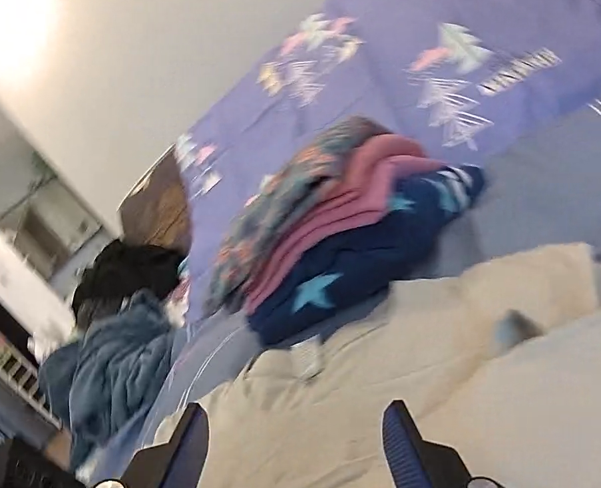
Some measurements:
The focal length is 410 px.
Q: From this vantage point, how far off is the garment at (340, 241)? Measure in m. No need to be exact. Number only.
A: 0.35
Q: From this vantage point, how far off is the blue quilted jacket at (118, 367)? Measure in m. No need to be exact. Number only.
A: 0.88
Q: From this vantage point, how far off is the purple patterned cover at (437, 41)? Measure in m. No need to be exact. Number only.
A: 0.76
Q: From this vantage point, how far off is the spot at pixel (373, 219)? Measure in m. No need to be exact. Number only.
A: 0.32
